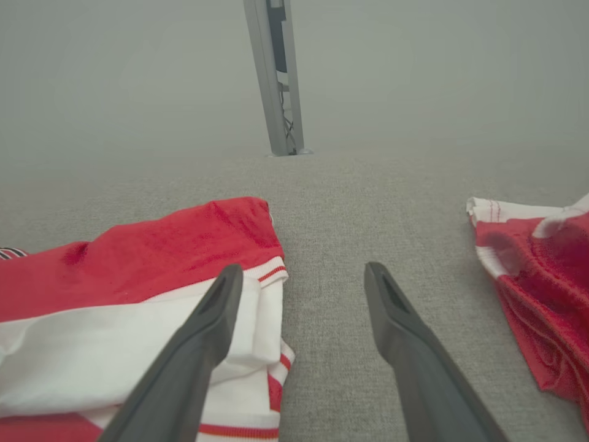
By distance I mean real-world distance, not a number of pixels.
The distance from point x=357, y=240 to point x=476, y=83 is 20.2 inches.
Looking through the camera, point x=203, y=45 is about 21.6 inches away.
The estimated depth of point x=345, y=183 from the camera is 11.2 inches.
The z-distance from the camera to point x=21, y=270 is 6.8 inches.
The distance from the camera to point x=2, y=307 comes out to 6.2 inches.
